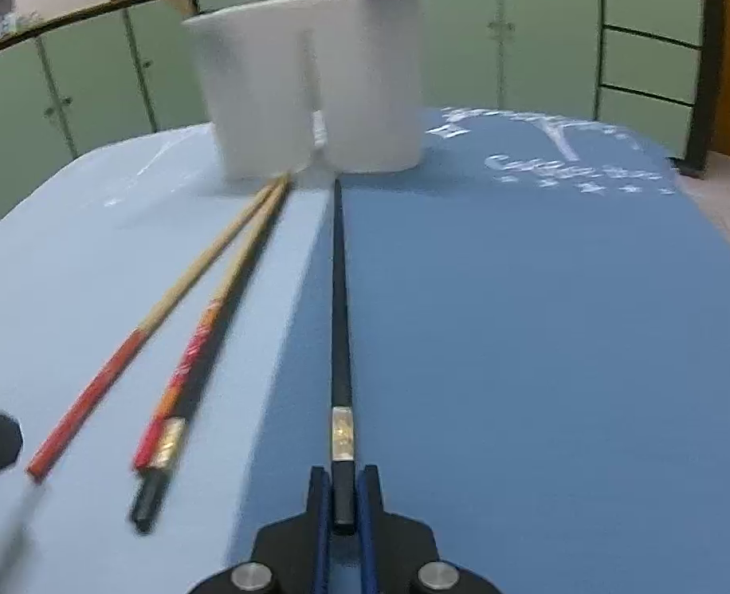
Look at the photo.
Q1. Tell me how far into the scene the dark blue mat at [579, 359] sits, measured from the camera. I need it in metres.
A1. around 0.171 m

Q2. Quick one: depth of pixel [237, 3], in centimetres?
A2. around 179.9 cm

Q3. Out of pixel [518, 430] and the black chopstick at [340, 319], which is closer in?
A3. pixel [518, 430]

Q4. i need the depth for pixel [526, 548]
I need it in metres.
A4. around 0.115 m

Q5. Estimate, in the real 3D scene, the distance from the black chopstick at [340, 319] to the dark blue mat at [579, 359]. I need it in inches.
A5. around 3.7 in

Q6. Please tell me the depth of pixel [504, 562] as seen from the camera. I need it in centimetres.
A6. around 11.2 cm

